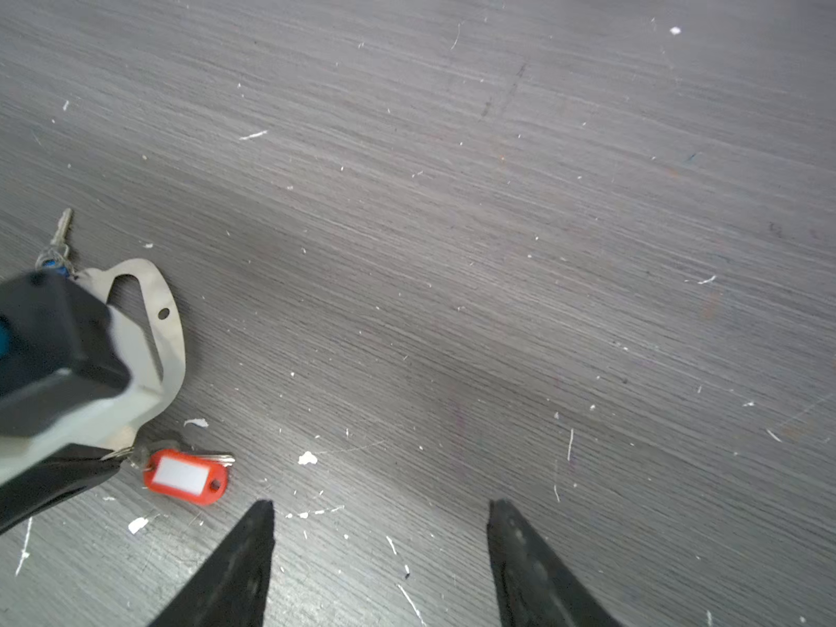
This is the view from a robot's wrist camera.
left or right for the red-tagged key at pixel (181, 475) -> That's left.
How far from the camera would you say the red-tagged key at pixel (181, 475) is? Roughly is fine. -> I'd say 0.21 metres.
